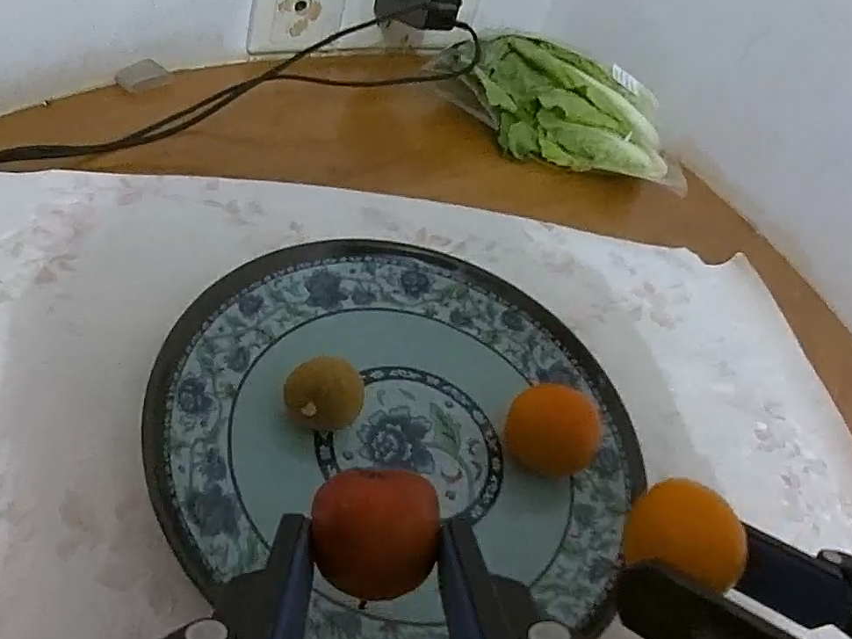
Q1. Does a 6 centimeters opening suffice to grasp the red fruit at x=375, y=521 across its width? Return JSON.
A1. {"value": true}

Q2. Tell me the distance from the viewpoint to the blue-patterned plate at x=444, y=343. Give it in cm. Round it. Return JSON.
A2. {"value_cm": 22}

